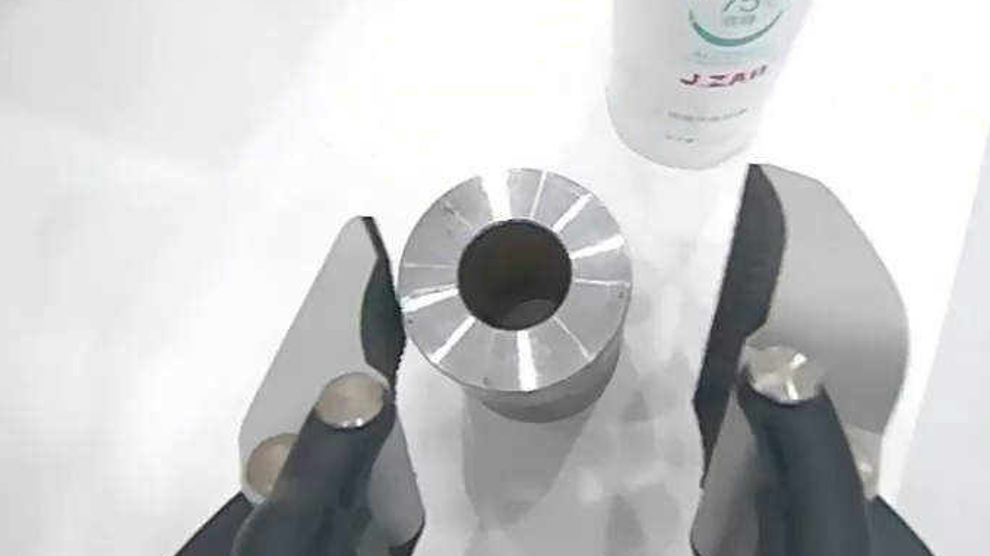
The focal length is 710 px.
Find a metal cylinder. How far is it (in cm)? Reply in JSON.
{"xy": [518, 267], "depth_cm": 11.6}
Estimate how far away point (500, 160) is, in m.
0.180
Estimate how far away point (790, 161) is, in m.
0.177
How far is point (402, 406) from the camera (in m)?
0.159
